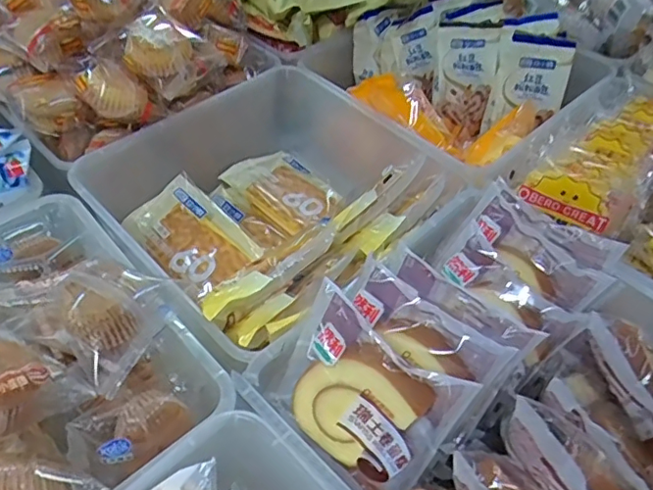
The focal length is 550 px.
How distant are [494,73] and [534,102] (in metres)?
0.050

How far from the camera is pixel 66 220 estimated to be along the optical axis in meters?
0.463

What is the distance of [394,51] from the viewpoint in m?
0.577

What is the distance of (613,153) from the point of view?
0.458 meters

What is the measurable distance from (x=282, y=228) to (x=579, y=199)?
296mm

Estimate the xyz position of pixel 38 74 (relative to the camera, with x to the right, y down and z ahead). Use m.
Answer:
(-0.261, -0.154, 0.499)

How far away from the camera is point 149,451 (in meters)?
0.354

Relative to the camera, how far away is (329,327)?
376 millimetres

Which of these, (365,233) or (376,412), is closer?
(376,412)

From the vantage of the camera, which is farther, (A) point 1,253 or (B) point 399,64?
(B) point 399,64

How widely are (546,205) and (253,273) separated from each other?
0.259 m

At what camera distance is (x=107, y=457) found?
1.113 ft

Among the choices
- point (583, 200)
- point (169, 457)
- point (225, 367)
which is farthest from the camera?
point (583, 200)

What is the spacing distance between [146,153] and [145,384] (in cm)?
23.5

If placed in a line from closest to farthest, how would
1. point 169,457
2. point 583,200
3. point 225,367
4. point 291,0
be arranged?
point 169,457, point 225,367, point 583,200, point 291,0

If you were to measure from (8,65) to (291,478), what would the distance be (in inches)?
17.10

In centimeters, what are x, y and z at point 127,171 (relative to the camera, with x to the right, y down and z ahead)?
(-19.5, -7.2, 54.0)

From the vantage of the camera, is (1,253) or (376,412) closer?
(376,412)

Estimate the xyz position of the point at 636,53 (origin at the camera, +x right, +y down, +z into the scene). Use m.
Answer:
(0.231, -0.143, 0.410)

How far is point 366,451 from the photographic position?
371mm

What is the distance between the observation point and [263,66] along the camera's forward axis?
0.579m

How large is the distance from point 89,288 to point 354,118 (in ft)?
1.031

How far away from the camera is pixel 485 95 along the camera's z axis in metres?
0.565
